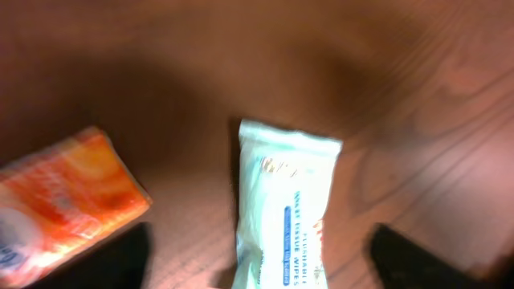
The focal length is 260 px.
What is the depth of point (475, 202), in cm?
28.3
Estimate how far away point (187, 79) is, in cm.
19.3
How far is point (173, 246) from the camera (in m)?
0.174
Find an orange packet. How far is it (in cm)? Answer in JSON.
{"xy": [65, 204], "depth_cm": 13.6}
